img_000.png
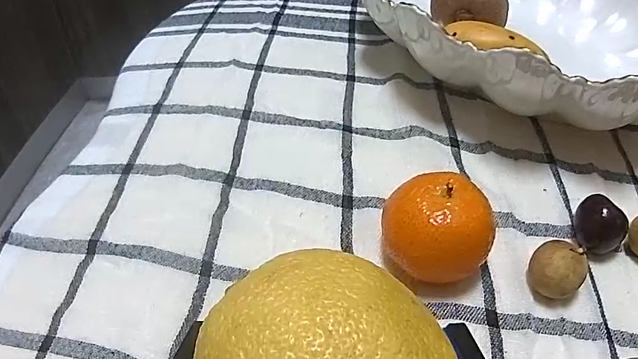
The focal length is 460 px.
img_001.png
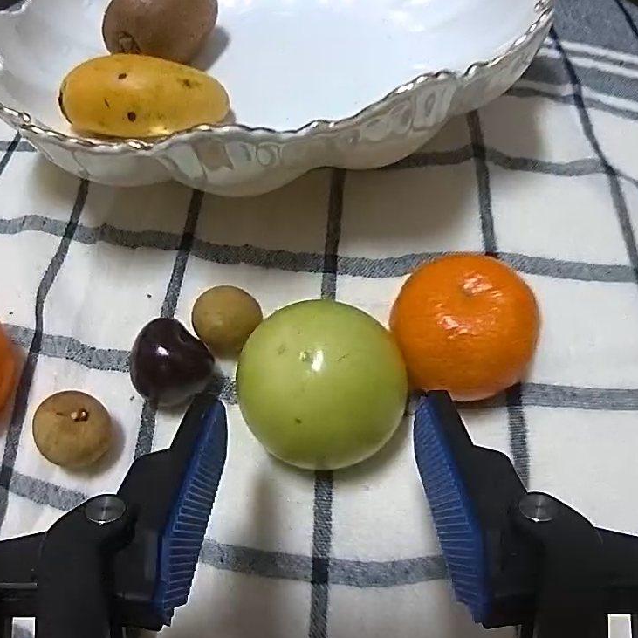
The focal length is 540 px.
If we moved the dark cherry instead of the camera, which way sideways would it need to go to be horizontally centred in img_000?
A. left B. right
A
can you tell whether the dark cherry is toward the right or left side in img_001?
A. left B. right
A
